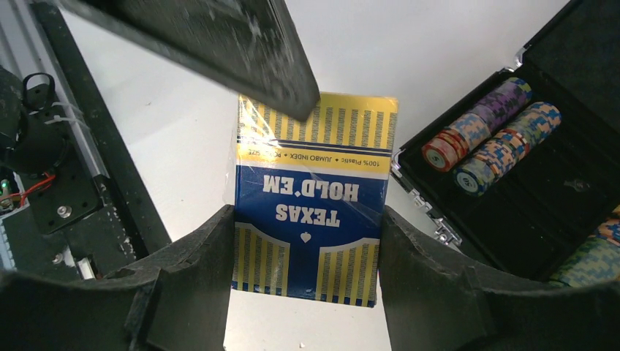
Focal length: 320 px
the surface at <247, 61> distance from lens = 10.2 centimetres
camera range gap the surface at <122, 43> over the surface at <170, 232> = 8.5 centimetres
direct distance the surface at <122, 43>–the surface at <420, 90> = 42.9 centimetres
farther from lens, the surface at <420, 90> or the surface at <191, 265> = the surface at <420, 90>
